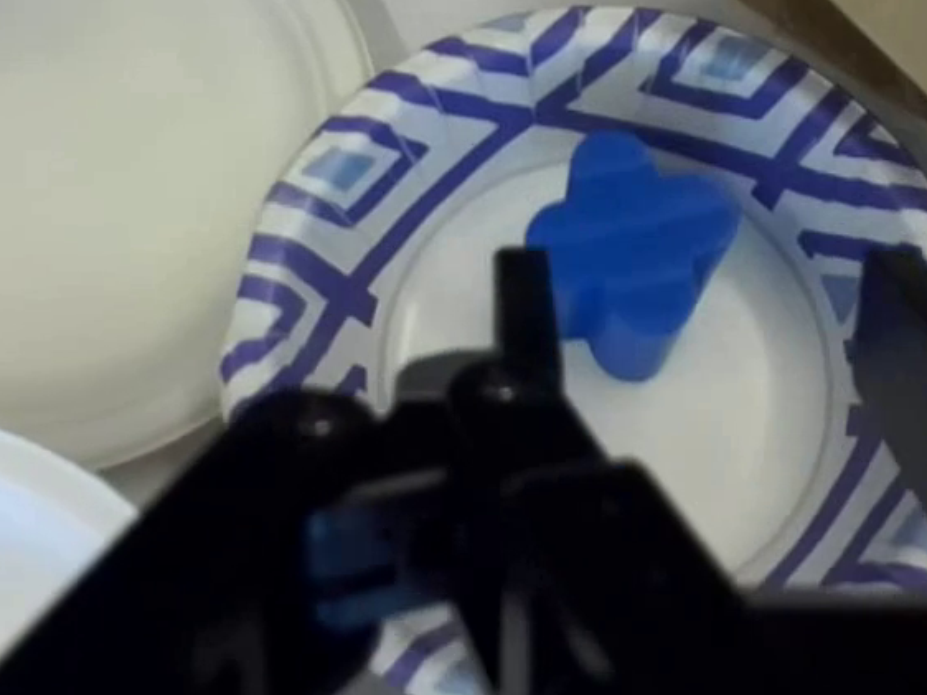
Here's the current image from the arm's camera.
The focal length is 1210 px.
open gripper how much for the flowery blue block? A rough figure will do. It measures about 0.04 m.
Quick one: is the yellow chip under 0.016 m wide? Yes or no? I don't see the yellow chip anywhere in the frame.
